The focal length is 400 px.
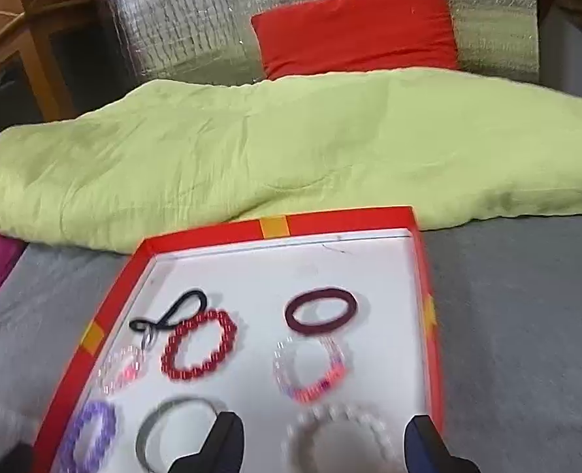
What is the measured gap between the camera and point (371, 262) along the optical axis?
32.2cm

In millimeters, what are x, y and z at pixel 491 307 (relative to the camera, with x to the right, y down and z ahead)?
(143, 46, 259)

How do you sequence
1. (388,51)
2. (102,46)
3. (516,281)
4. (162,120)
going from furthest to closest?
(102,46) > (388,51) > (162,120) > (516,281)

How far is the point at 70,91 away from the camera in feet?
2.768

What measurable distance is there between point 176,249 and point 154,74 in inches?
30.12

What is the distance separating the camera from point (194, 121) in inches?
19.01

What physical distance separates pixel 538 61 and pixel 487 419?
842 millimetres

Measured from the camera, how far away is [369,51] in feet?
2.398

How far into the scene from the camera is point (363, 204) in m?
0.366

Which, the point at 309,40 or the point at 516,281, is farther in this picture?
the point at 309,40

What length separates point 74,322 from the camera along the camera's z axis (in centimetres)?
36.7

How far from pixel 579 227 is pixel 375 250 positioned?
0.205 meters

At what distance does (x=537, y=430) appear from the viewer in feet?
0.572

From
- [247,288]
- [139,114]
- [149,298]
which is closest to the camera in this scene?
[247,288]

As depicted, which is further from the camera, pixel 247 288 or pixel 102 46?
pixel 102 46

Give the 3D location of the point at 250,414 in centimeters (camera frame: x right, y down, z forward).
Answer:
(-2.6, 10.7, 22.7)

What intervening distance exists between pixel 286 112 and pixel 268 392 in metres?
0.299

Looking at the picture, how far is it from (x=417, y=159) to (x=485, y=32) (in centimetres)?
60.3

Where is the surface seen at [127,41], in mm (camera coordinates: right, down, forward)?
(-427, -529, 906)

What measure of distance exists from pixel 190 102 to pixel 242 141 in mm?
253

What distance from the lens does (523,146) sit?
31.7 cm

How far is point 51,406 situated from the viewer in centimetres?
24.2

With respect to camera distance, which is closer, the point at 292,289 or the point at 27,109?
the point at 292,289
